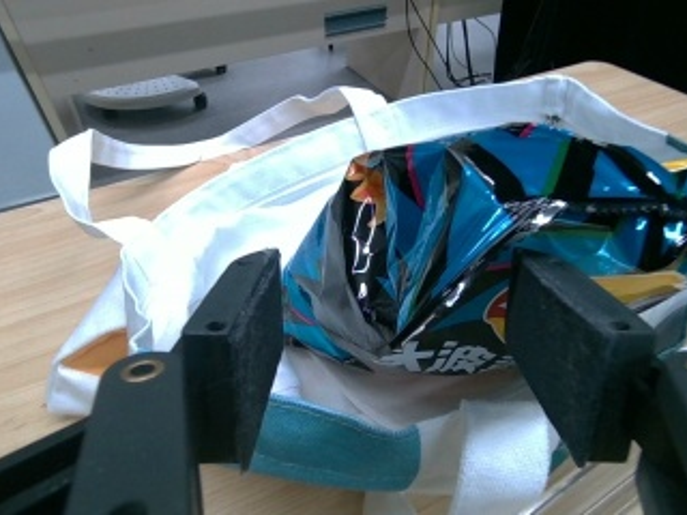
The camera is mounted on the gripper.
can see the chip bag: Y
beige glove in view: N
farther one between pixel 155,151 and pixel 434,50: pixel 434,50
